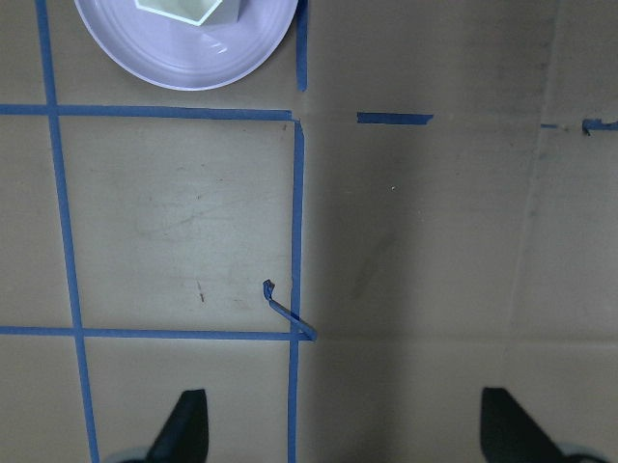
Input: Should the hand be moved left or right to match up with the plate at (177, 55)?
Output: Left
Input: wrist view, how much up or down to line the jaws with the plate at (177, 55)?
Output: 19.5 cm up
Input: How far is it, along the gripper's heading, from the fingertips to the plate at (177, 55)?
Output: Approximately 27.4 cm
